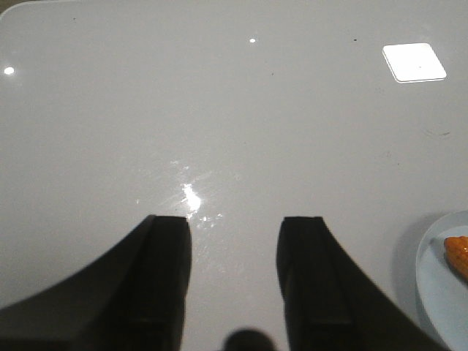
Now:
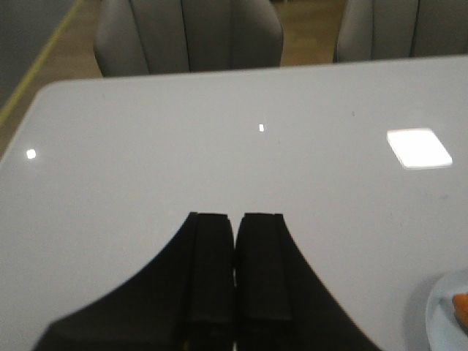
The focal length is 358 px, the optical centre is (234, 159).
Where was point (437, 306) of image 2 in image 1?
[428, 247]
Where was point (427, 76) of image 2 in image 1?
out of view
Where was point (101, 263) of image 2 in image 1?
[89, 207]
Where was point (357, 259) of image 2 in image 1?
[351, 200]
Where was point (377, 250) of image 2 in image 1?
[372, 190]
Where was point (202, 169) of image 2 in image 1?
[190, 102]
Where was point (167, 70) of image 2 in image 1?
out of view
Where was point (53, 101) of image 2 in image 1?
[20, 21]
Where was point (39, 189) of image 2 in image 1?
[14, 125]
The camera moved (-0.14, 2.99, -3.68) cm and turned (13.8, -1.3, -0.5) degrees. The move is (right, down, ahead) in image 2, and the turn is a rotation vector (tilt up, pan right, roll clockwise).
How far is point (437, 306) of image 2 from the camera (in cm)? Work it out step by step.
Same point in image 1: (428, 247)
Lens distortion: small
Corrected for the turn = (428, 247) rotated by (-13.8, 1.3, 0.5) degrees = (457, 350)
Shift in y = 350 − 306 = 44 px
Pixels from centre = 350 − 159 = 191 px
Depth = (focal length × move down − pixels from centre × move ahead) ÷ shift = (358 × 2.99 − 191 × (-3.68)) ÷ 44 = (1070.42 − (-702.88)) ÷ 44 = 1773.3 ÷ 44 = 40.3 cm
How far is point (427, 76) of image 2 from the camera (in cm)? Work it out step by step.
Same point in image 1: out of view, so can't triangulate
Depth ≈ 78.2 cm
